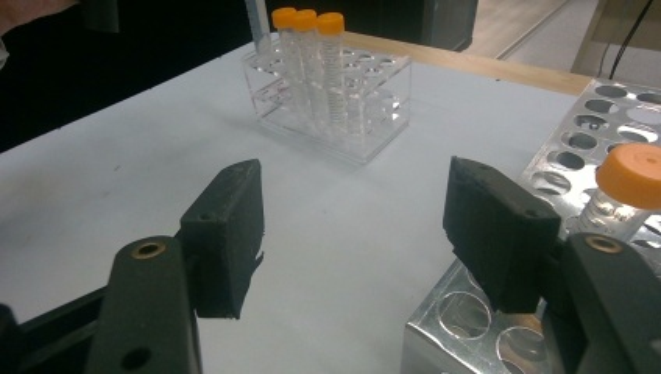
Could you check which is nearer to the camera, the spot at [331, 63] or the spot at [211, 41]? Answer: The spot at [331, 63].
For the spot at [55, 55] and the spot at [328, 229], how much farther from the camera is the first? Answer: 29.5 centimeters.
How far does the spot at [58, 287] lie from the point of view of this shot? Answer: 25.1 centimeters.
Estimate the real-world distance between the spot at [58, 287] and the spot at [328, 229]. Answer: 20.6 centimeters.
